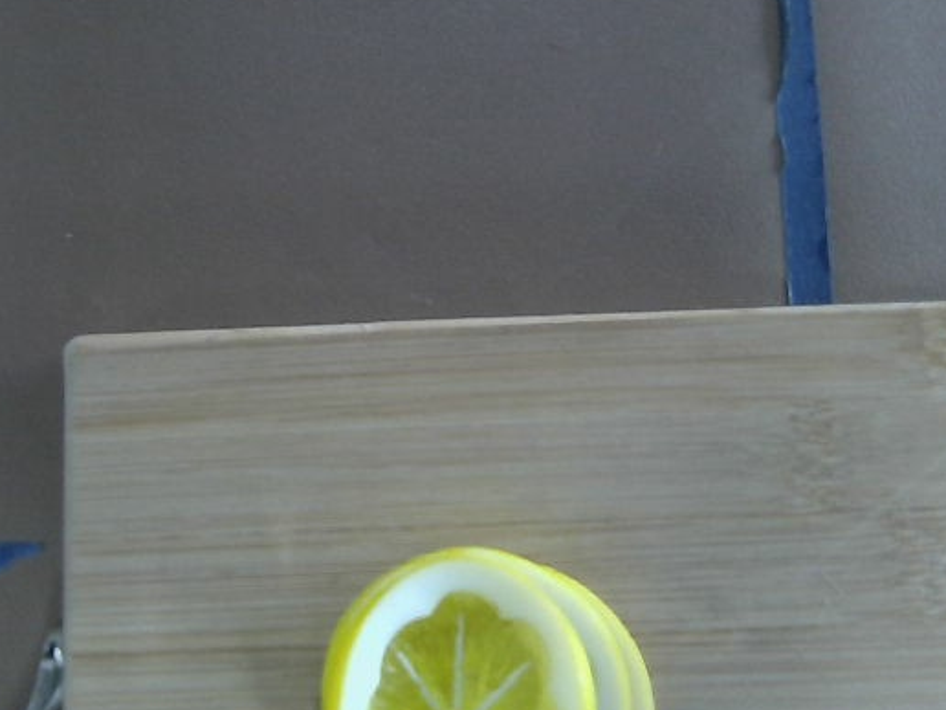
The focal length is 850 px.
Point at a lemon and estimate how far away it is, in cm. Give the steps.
Position in the image: (457, 665)
Edge pixels: (329, 656), (585, 656)
Span in pixels = 585 - 329 = 256 px
Real span ≈ 4.2 cm
Depth = focal length * real span / span in pixels = 850 * 4.2 / 256 = 13.9 cm
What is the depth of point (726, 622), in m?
0.174
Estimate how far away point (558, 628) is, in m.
0.138
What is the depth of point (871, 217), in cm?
19.7
